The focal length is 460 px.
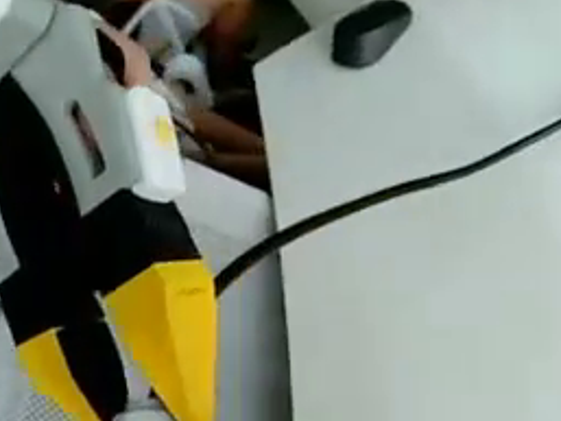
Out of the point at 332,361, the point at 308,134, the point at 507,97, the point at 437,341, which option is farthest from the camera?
the point at 308,134

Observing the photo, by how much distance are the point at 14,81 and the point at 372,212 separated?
0.262 metres

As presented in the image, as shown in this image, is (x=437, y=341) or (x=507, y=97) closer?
(x=437, y=341)

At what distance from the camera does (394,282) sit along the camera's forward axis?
0.297 metres

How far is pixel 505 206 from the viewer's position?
282 millimetres

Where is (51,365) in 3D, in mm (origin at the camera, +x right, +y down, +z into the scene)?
(-66, 47, 120)

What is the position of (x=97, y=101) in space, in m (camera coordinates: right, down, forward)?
(-0.049, -0.031, 0.119)

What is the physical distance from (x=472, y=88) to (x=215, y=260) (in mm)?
252

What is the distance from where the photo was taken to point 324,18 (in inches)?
71.47

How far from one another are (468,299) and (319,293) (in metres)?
0.106

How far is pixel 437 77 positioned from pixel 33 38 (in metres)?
0.339

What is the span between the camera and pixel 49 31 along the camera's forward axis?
123 millimetres

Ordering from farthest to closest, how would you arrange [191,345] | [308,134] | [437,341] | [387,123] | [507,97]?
[308,134]
[387,123]
[507,97]
[437,341]
[191,345]

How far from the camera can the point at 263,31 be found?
5.813ft

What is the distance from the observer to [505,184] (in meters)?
0.289

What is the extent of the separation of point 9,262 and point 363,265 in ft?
0.781

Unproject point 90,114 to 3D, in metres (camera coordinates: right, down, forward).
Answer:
(-0.052, -0.028, 0.119)

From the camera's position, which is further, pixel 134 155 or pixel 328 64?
pixel 328 64

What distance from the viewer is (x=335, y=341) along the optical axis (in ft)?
0.960

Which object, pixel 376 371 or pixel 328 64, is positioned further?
pixel 328 64

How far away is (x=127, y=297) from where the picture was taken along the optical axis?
4.41 inches

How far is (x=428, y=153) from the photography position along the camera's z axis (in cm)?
34.0
